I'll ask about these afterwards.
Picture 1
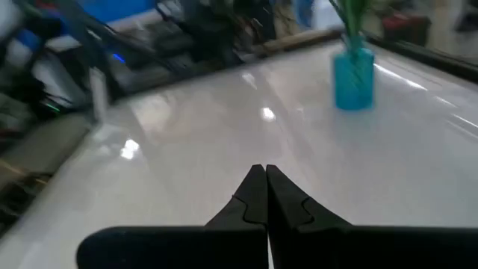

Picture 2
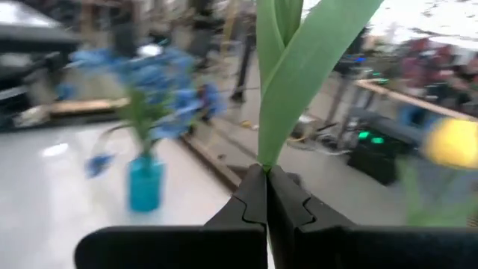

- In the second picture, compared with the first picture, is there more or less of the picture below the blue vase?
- Less.
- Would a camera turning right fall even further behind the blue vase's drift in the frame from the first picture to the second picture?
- Yes.
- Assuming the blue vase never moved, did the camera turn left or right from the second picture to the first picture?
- Left.
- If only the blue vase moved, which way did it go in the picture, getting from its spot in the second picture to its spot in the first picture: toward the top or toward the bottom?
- Toward the top.
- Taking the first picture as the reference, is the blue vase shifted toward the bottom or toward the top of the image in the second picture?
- Toward the bottom.
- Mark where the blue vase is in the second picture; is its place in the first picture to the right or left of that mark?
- Right.
